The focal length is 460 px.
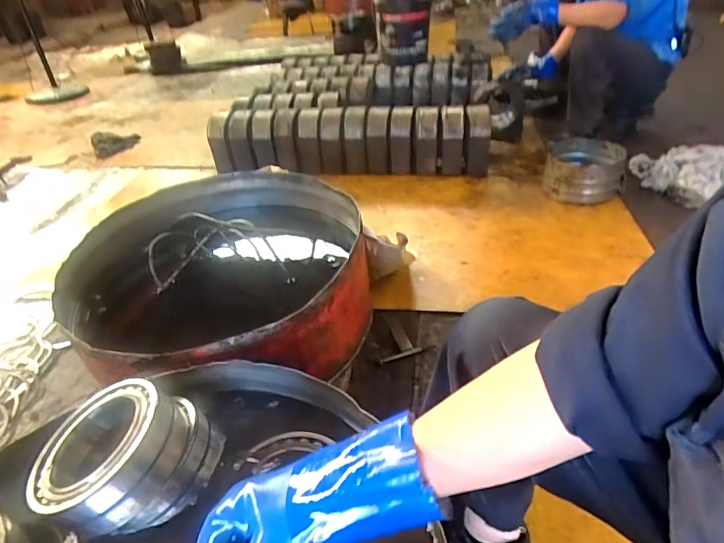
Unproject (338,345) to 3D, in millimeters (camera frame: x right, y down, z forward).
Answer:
(-41, 131, 808)

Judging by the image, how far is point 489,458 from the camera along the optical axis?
348 mm

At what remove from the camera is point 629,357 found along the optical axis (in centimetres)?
27.3

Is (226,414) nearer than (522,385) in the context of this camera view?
No

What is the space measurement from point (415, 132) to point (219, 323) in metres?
1.116

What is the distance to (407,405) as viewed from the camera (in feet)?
3.209

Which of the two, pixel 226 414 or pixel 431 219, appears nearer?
pixel 226 414

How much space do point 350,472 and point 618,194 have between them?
4.630ft

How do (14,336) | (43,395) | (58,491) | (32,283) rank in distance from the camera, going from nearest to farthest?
(58,491), (43,395), (14,336), (32,283)

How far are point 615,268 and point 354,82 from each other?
1.554m

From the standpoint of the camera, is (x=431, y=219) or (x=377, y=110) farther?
(x=377, y=110)

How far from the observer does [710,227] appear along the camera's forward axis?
230 mm

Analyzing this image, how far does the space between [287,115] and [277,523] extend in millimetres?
1894

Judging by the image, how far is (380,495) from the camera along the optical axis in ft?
1.136

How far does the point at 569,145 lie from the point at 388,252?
0.842 m

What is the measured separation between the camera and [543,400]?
347mm

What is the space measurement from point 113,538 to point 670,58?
189.4 cm

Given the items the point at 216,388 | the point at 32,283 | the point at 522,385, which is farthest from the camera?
the point at 32,283

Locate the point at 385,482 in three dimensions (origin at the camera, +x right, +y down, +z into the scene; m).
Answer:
(0.017, 0.158, 0.343)

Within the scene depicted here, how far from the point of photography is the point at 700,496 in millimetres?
244

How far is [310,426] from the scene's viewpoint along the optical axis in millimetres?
670

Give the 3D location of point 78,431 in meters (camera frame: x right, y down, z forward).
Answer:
(-0.337, 0.190, 0.545)

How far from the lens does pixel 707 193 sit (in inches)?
53.73
